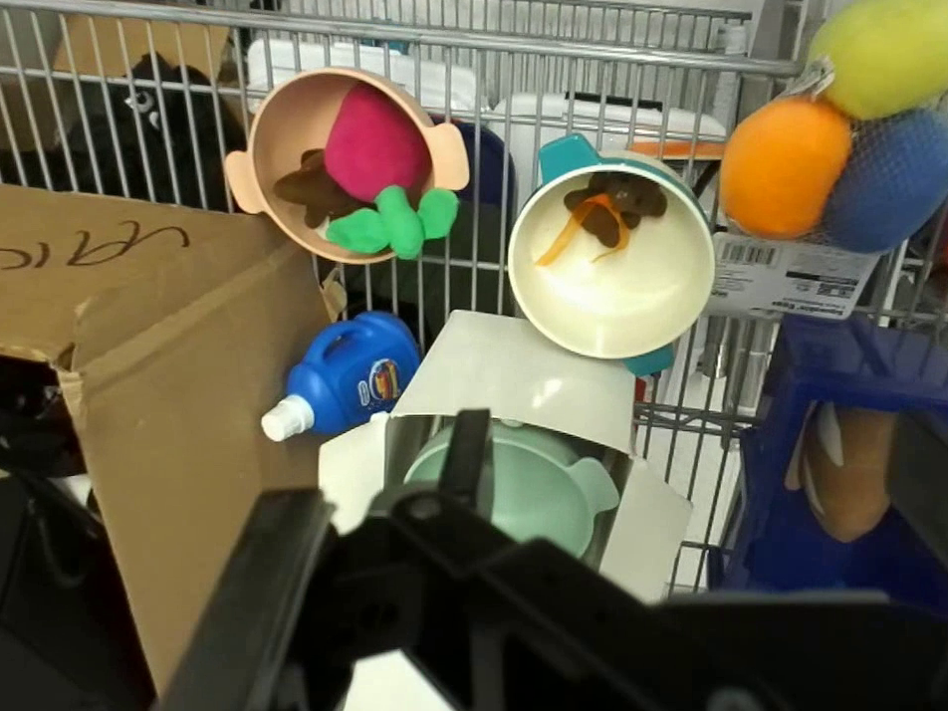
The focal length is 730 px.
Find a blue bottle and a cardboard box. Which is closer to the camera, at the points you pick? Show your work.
Blue bottle: at (350, 376), depth ≈ 47.9 cm
Cardboard box: at (137, 292), depth ≈ 37.2 cm
Comparison: 37.2 < 47.9
Closer: cardboard box
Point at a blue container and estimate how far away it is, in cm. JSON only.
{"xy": [858, 364], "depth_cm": 40.4}
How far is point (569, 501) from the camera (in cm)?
43.6
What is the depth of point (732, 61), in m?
0.431
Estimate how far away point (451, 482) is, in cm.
12.4
